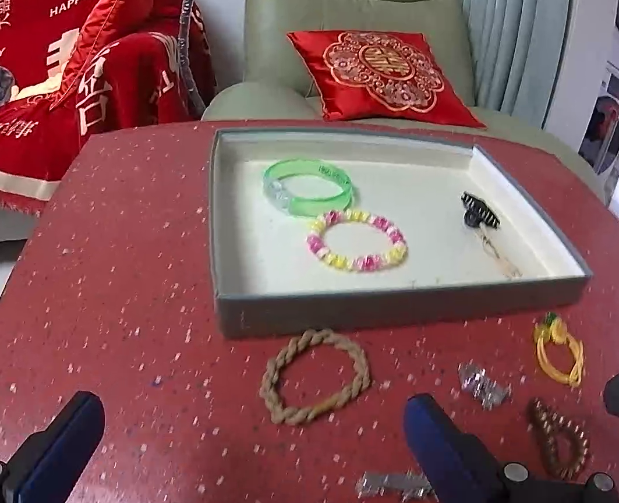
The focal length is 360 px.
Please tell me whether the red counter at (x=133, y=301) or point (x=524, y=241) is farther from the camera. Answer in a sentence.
Comparing how far the red counter at (x=133, y=301) and point (x=524, y=241) are from the camera, the farther is point (x=524, y=241).

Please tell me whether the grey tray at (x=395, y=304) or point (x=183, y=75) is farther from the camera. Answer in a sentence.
Comparing how far the grey tray at (x=395, y=304) and point (x=183, y=75) are from the camera, the farther is point (x=183, y=75).

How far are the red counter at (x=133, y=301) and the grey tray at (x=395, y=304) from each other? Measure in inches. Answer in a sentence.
Between the red counter at (x=133, y=301) and the grey tray at (x=395, y=304), the distance is 6.3in.

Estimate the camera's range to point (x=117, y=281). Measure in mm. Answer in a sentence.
Along the camera's viewing axis, point (x=117, y=281) is 216mm out.

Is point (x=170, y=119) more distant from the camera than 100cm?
nope

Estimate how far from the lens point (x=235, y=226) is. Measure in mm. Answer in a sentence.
Point (x=235, y=226) lies at roughly 264mm from the camera.

